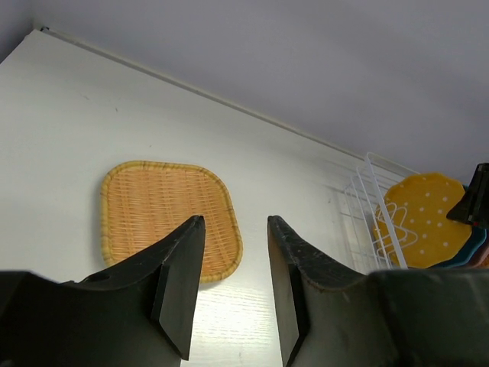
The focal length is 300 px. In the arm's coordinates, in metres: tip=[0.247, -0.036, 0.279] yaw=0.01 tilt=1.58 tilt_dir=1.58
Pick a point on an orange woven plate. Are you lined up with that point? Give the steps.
Orange woven plate: at (148, 196)
Spot straight below the gripper: (139, 338)
Gap right in the image ≈ -0.028 m, after correcting for the viewing angle (in raw pixels, the point is right of the landing spot)
Gap up in the image ≈ 0.187 m
Image right, in the arm's axes = (cos(yaw), sin(yaw)) = (cos(0.01), sin(0.01)) = (1.000, 0.010)
Image up, in the arm's axes = (-sin(yaw), cos(yaw)) = (-0.010, 1.000)
Move = gap right × image right + gap up × image up = -0.028 × (1.000, 0.010) + 0.187 × (-0.010, 1.000) = (-0.030, 0.187) m
Target = tip + move = (0.247, -0.036) + (-0.030, 0.187) = (0.217, 0.151) m
Distance to move = √((-0.030)² + 0.187²) = 0.189 m
Lined up (within 0.02 m)? 0.189 ≥ 0.02, so no
